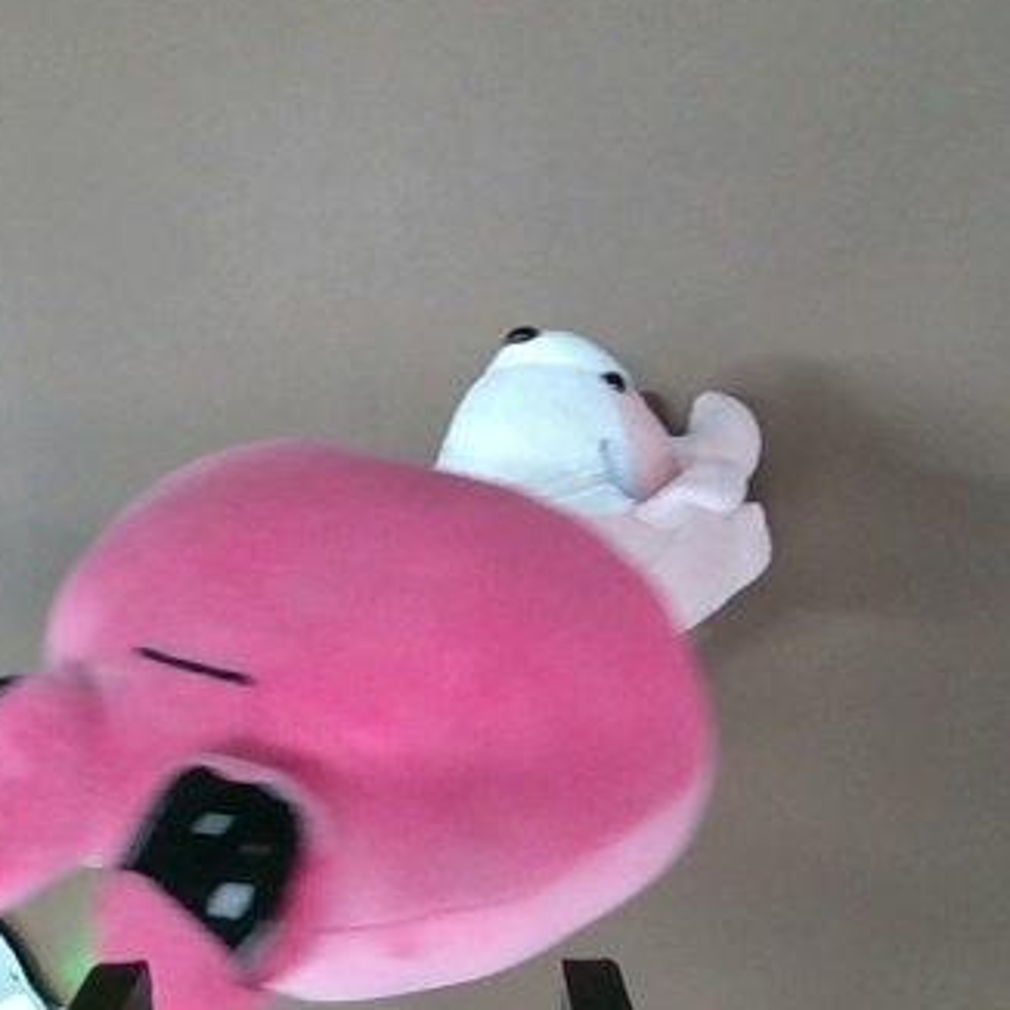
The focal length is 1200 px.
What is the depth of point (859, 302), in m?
0.544
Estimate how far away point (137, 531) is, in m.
0.284
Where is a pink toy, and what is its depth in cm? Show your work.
Position in the image: (373, 729)
Endpoints: (62, 589), (528, 954)
Size in the image = √((528 - 62)² + (954 - 589)²) = 592 px
Physical size ≈ 13.5 cm
Depth = focal length × physical size / size in the image = 1200 × 13.5 / 592 = 27.4 cm
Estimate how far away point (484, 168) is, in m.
0.639
